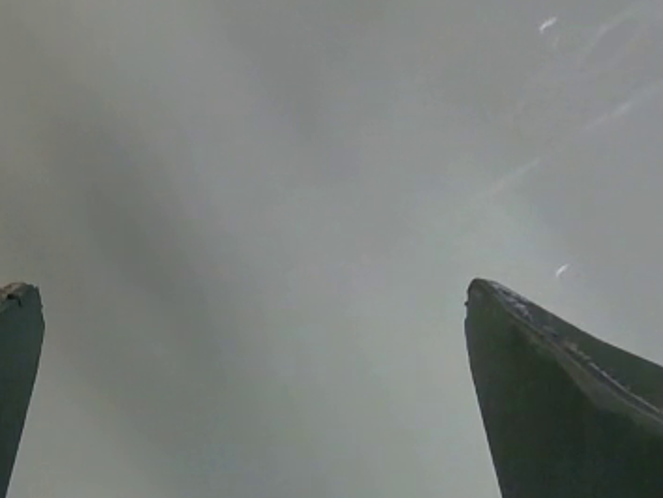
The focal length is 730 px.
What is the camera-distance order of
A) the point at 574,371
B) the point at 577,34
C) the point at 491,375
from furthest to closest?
the point at 577,34 > the point at 491,375 > the point at 574,371

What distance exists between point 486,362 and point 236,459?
7.71 inches

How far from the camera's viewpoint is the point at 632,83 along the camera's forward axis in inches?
10.94

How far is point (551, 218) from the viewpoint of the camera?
0.289 m

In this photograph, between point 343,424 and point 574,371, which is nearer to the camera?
point 574,371

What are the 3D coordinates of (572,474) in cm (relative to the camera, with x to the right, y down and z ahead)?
(3.2, 3.0, 10.5)

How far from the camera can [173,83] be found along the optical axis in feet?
0.906

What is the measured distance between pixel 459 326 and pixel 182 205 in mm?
120

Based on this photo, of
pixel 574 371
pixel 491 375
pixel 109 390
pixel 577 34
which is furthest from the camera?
pixel 109 390

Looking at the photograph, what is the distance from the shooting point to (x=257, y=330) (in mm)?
299

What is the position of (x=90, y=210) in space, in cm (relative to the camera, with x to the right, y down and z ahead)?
(-9.8, -1.5, 28.8)

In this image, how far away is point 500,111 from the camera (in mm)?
280

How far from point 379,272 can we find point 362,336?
0.027 meters

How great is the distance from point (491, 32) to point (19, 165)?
191 millimetres

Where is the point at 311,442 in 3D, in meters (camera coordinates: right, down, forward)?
(-0.009, 0.080, 0.310)

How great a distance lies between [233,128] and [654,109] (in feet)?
0.513

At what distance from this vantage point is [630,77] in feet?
0.910

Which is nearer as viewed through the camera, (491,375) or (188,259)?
(491,375)

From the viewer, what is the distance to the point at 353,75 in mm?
277

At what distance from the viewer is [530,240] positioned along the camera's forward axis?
0.956 ft

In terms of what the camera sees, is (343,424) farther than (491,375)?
Yes

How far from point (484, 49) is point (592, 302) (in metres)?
0.106

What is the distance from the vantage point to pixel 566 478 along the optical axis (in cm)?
10.7
